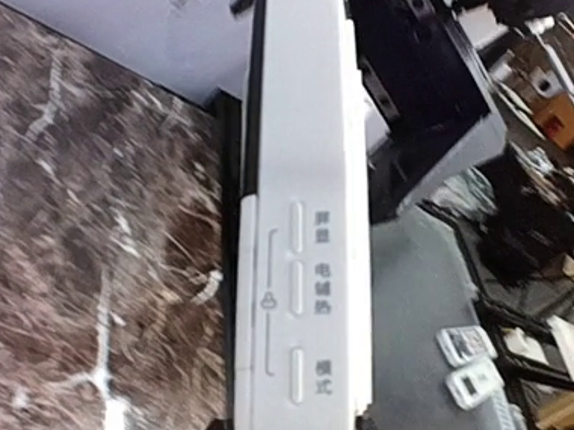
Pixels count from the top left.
Q: How far away does the spot at (381,393) sit from the point where this was shot?
A) 556 millimetres B) 65 millimetres C) 133 millimetres D) 272 millimetres
A: A) 556 millimetres
Q: Say the depth of the spot at (410,216).
A) 904 millimetres B) 275 millimetres C) 409 millimetres D) 608 millimetres
A: A) 904 millimetres
Q: I need the actual distance from the spot at (488,228) to the spot at (79,402), not the on-screen one.
A) 3517 millimetres B) 5692 millimetres
A: A) 3517 millimetres
Q: what depth is the spot at (488,228) at
A) 3485 millimetres B) 5660 millimetres
A: A) 3485 millimetres
Q: Looking at this photo, what's the depth of the spot at (455,67)?
A) 224 millimetres B) 153 millimetres C) 480 millimetres D) 328 millimetres
A: A) 224 millimetres
Q: Has the spot at (153,393) got more than 860 millimetres of space between it and the camera?
A) No B) Yes
A: A) No
